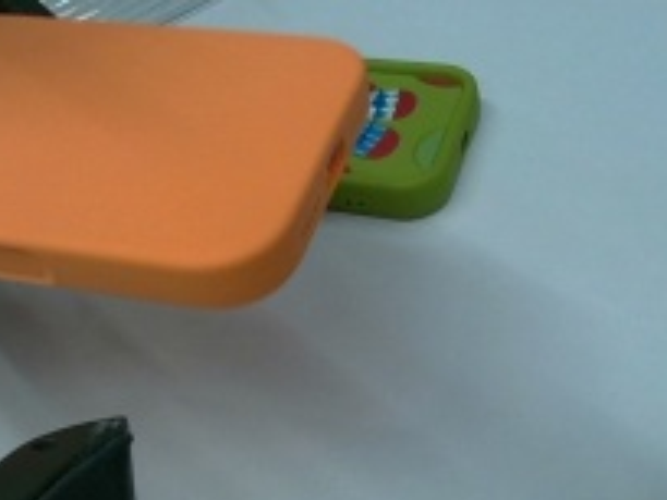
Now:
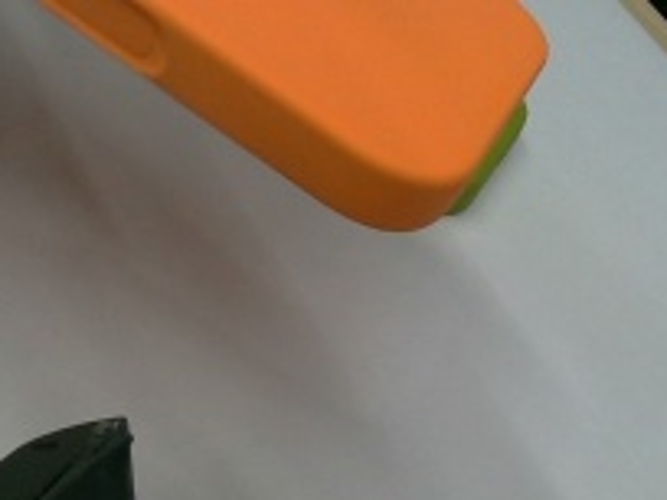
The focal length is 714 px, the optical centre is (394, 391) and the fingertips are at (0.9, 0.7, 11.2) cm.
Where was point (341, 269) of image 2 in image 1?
[346, 307]
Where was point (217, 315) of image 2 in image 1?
[254, 393]
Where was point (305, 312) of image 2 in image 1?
[325, 357]
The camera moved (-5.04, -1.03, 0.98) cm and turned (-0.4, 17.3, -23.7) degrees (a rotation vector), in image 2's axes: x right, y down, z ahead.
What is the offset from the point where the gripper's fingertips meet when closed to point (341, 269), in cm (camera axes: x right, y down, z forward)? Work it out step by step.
Match in image 1: (346, 307)
Lens distortion: small
Corrected for the turn = (346, 307) rotated by (0.4, -17.3, 23.7) degrees = (167, 238)
Disparity in x = 167 - 341 = -174 px
Pixels from centre = 167 - 394 = -227 px
Depth = (focal length * move right - pixels from centre * move ahead) / disparity = (714 * (-5.04) - (-227) * 0.98) / (-174) = (-3598.56 - (-222.46)) / (-174) = -3376.1 / (-174) = 19.4 cm
Right of the camera = (x - centre x) * depth / focal length = (341 - 394) * 19.4 / 714 = -1.4 cm
Down from the camera = (y - centre y) * depth / focal length = (269 - 391) * 19.4 / 714 = -3.3 cm
From the fingertips = (right, down, depth) - fingertips = (-1.4, -3.3, 19.4) - (0.9, 0.7, 11.2) = (-2.3, -4.0, 8.2) cm
Would closing now pinch that exact spot? no
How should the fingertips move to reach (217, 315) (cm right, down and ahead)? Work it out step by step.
Match in image 1: (254, 393)
Lens distortion: small
Corrected for the turn = (254, 393) rotated by (0.4, -17.3, 23.7) degrees = (29, 278)
Disparity in x = 29 - 217 = -188 px
Pixels from centre = 29 - 394 = -365 px
Depth = (focal length * move right - pixels from centre * move ahead) / disparity = (714 * (-5.04) - (-365) * 0.98) / (-188) = (-3598.56 - (-357.7)) / (-188) = -3240.86 / (-188) = 17.2 cm
Right of the camera = (x - centre x) * depth / focal length = (217 - 394) * 17.2 / 714 = -4.3 cm
Down from the camera = (y - centre y) * depth / focal length = (315 - 391) * 17.2 / 714 = -1.8 cm
From the fingertips = (right, down, depth) - fingertips = (-4.3, -1.8, 17.2) - (0.9, 0.7, 11.2) = (-5.2, -2.5, 6.0) cm
Would closing now pinch that exact spot? no
